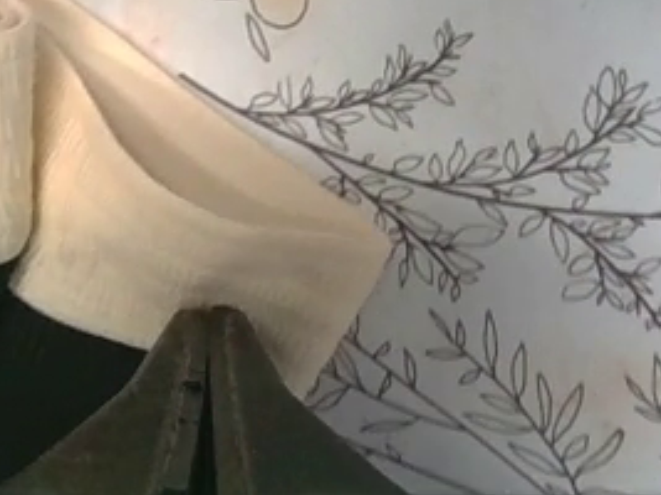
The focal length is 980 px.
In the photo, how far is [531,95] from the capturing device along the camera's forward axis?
0.439 ft

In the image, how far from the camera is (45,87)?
0.136m

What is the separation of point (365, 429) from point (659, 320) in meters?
0.047

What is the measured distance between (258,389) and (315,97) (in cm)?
5.1

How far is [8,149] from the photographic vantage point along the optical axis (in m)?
0.129

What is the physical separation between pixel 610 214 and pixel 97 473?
8.1cm

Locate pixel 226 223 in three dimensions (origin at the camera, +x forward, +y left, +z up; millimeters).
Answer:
(138, 15, 3)

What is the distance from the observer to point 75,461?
0.284 feet

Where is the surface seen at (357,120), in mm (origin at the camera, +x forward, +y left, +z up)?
(142, -4, 19)

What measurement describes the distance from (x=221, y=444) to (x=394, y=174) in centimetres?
6.0

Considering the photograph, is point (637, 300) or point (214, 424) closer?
point (214, 424)

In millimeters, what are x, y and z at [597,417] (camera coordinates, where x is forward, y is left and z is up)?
(144, -37, -24)

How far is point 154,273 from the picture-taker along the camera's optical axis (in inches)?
5.58

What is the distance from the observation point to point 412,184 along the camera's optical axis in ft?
0.466

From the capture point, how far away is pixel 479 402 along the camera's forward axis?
5.84 inches

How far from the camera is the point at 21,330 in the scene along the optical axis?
14.7 centimetres

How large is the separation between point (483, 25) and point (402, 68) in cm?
1.2

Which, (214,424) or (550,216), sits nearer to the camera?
(214,424)

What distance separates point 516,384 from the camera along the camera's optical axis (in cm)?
14.6
